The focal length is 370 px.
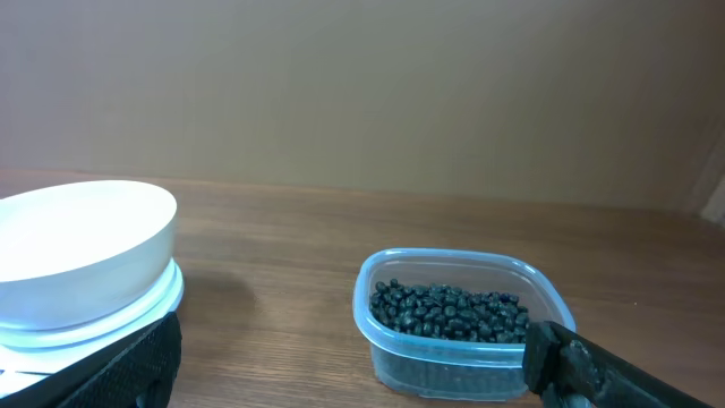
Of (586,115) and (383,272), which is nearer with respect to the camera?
(383,272)

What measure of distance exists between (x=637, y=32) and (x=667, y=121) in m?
0.150

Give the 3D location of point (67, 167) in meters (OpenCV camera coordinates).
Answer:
(-0.523, -0.065, 0.652)

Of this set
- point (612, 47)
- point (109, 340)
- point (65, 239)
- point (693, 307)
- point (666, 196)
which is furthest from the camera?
point (666, 196)

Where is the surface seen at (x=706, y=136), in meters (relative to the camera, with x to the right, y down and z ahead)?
(0.535, -0.103, 0.560)

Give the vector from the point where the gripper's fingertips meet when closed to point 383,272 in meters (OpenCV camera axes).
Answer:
(0.022, 0.027, 0.236)

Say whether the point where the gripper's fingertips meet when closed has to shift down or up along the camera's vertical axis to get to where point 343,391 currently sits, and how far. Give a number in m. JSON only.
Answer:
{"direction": "down", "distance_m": 0.113}

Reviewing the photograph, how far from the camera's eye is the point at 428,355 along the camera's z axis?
240 mm

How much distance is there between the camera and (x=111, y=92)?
58.8cm

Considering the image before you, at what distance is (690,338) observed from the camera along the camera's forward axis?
0.355m

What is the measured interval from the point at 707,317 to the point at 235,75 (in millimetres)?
668

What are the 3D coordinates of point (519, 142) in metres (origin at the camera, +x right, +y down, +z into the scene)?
(0.256, -0.098, 0.584)

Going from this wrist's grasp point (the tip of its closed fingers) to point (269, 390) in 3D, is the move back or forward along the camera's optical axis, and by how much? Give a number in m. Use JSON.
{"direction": "forward", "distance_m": 0.189}

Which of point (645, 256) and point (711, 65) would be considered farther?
point (711, 65)

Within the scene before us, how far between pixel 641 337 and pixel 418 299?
0.235m

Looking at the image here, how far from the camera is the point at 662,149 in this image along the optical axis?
0.574 m

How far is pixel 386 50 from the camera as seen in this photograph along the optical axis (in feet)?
1.762

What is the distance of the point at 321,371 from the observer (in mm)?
302

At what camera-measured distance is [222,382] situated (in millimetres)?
288

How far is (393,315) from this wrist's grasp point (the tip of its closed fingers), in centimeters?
21.4

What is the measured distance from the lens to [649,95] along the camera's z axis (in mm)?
541

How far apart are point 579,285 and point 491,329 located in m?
0.214

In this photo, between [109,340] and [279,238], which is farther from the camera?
[279,238]

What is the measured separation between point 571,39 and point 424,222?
332 mm

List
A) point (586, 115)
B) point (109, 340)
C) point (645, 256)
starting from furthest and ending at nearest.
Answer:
point (586, 115), point (645, 256), point (109, 340)

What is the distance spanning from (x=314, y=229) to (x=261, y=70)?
0.851ft

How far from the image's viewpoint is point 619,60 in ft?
1.715
